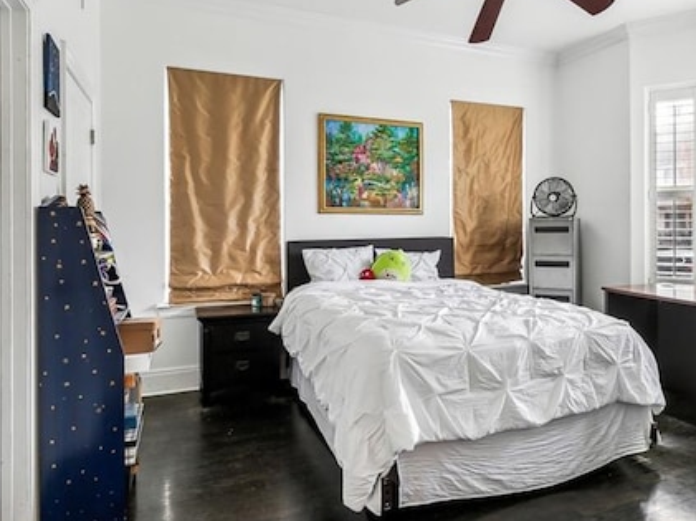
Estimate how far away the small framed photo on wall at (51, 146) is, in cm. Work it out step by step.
Edges: (51, 118), (52, 175)
Real size ≈ 23.3 cm
Size in the image = √((52 - 51)² + (175 - 118)²) = 57 px
Focal length ≈ 500 px
Distance = focal length · real size / size in the image = 500 · 23.3 / 57 = 204.4 cm
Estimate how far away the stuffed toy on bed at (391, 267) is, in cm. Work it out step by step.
Edges: (370, 267), (411, 267)
Real size ≈ 32.7 cm
Size in the image = 411 - 370 = 41 px
Distance = focal length · real size / size in the image = 500 · 32.7 / 41 = 398.8 cm
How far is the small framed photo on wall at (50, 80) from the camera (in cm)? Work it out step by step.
Edges: (52, 35), (52, 115)
Real size ≈ 32.0 cm
Size in the image = 115 - 35 = 80 px
Distance = focal length · real size / size in the image = 500 · 32.0 / 80 = 200.0 cm
